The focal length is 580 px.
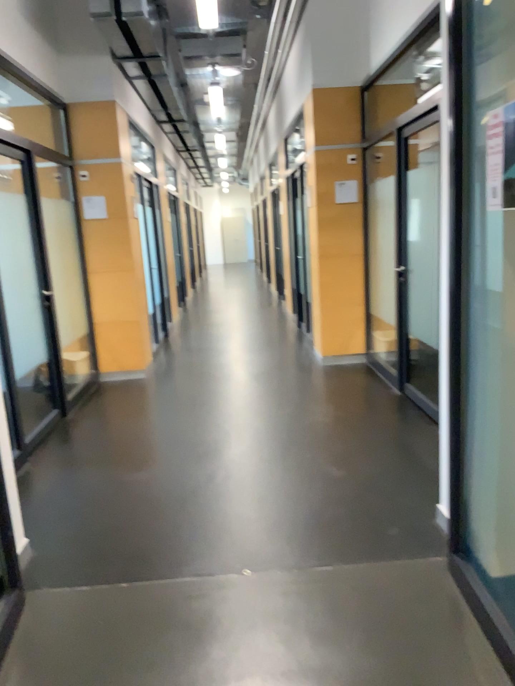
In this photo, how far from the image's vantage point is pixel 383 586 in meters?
2.25

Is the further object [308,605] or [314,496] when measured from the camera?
[314,496]

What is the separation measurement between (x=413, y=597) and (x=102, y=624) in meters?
1.17

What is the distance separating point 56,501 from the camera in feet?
10.3

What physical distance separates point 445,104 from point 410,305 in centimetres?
233

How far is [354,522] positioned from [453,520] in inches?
20.3

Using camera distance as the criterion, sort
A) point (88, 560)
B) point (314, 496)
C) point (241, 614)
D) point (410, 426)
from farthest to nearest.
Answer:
point (410, 426)
point (314, 496)
point (88, 560)
point (241, 614)

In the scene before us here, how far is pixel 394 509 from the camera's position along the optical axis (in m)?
2.84

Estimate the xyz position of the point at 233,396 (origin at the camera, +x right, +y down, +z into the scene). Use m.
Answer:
(-0.22, 0.48, 4.94)

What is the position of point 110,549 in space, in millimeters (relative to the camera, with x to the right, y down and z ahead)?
(-678, 952, 2631)

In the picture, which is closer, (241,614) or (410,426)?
(241,614)

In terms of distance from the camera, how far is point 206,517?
287 centimetres

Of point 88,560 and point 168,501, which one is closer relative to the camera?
point 88,560

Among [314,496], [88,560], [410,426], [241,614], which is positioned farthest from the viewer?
[410,426]

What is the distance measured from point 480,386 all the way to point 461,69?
3.67 ft

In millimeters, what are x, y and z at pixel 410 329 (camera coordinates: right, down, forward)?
(1158, -87, 4398)

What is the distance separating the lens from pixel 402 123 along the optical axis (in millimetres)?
4023

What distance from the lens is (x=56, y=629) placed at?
2.12m

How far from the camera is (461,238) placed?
2.12 meters

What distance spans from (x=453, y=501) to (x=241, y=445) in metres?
1.71

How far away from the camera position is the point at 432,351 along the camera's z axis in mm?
3951

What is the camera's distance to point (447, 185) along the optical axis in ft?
7.19

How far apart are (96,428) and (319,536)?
2248 mm
